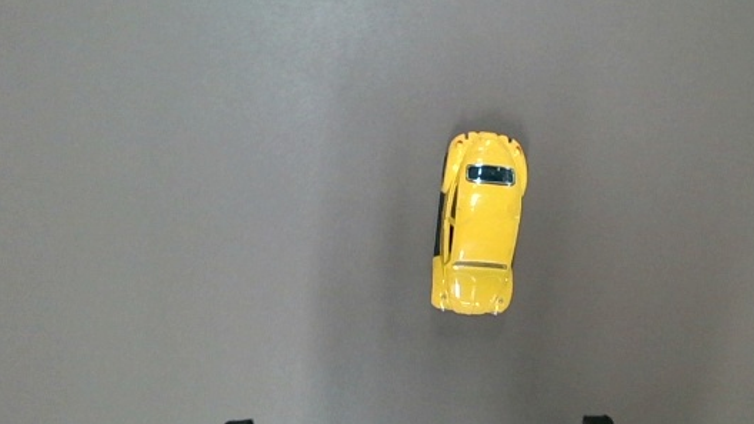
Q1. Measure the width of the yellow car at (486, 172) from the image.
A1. Approx. 4.5 centimeters

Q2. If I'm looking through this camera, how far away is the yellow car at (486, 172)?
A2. Approx. 29.8 centimeters

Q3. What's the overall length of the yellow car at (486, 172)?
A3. Approx. 10.4 centimeters

